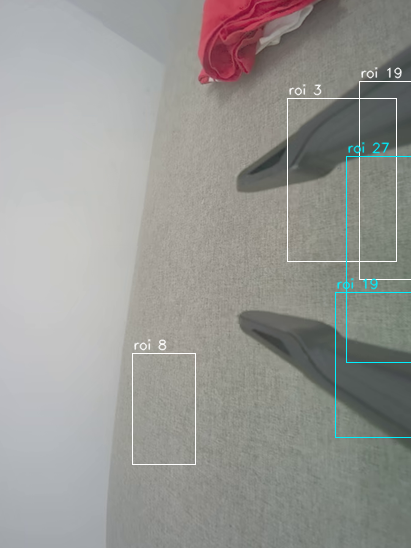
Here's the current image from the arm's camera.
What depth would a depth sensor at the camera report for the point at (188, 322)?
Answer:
I'd estimate 27.4 cm.
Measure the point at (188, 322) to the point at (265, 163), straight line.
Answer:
My estimate is 20.4 cm.
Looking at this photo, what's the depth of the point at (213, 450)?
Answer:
Depth: 23.1 cm.
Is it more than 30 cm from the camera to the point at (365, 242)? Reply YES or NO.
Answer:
NO.
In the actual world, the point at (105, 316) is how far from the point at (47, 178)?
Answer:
It comes to 28.0 cm.
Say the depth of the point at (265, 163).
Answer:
I'd say 8.7 cm.
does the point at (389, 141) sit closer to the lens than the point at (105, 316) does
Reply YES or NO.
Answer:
YES.
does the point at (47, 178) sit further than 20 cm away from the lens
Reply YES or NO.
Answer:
YES.
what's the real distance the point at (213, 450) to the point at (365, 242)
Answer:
Around 18.1 cm.
